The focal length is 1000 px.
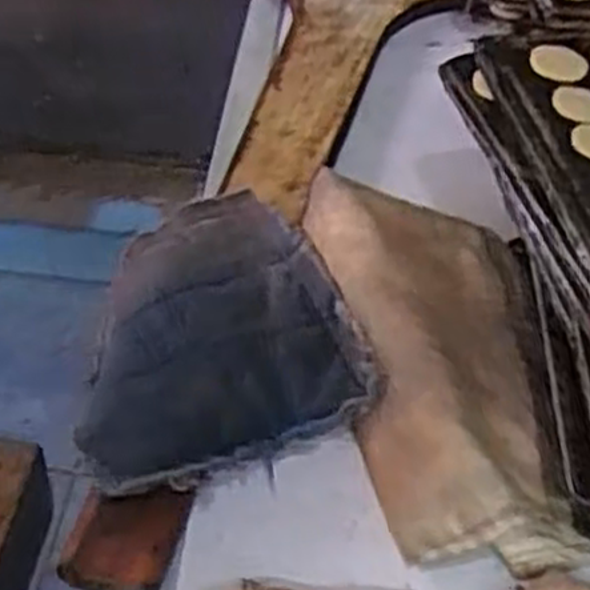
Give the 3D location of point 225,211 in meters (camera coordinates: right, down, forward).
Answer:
(-0.043, -0.052, 0.613)

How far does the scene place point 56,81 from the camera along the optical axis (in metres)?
1.439

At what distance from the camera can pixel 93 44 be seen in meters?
1.366

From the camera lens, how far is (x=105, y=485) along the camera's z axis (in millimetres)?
466

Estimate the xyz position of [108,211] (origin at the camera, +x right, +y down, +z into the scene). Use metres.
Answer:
(-0.277, -0.125, 1.465)

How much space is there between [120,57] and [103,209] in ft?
0.737

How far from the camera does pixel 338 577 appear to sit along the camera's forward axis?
0.481 metres

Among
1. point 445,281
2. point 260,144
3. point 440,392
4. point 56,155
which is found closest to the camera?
point 440,392

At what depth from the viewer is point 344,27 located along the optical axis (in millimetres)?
810

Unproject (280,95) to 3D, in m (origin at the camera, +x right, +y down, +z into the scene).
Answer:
(-0.011, -0.144, 0.724)

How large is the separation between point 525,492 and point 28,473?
81.5 centimetres

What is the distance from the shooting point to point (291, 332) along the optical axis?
551mm

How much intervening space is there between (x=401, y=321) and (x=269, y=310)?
0.082m

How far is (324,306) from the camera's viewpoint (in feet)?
1.836

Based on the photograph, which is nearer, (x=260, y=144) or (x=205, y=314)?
(x=205, y=314)

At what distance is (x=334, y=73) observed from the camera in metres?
0.764

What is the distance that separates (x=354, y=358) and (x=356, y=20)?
0.384m

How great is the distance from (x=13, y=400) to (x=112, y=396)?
1082 mm

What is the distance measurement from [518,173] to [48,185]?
1.032 meters

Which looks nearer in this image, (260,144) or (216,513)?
(216,513)

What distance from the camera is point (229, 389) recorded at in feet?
1.707

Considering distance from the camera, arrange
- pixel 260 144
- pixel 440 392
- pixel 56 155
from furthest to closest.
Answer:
pixel 56 155, pixel 260 144, pixel 440 392

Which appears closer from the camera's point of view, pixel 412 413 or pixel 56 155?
pixel 412 413
